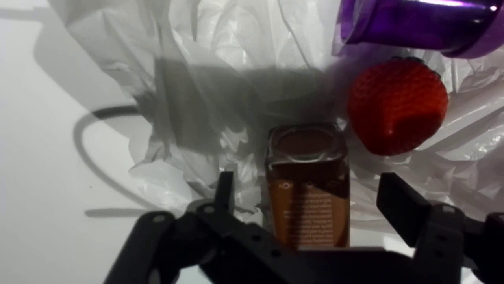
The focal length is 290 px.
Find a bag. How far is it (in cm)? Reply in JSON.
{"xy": [220, 103], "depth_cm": 17.1}
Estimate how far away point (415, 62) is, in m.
0.132
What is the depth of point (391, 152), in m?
0.141
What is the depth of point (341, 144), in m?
0.145
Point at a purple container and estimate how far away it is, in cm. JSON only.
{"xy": [425, 27], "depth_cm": 10.8}
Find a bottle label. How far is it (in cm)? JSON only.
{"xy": [314, 221], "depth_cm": 15.0}
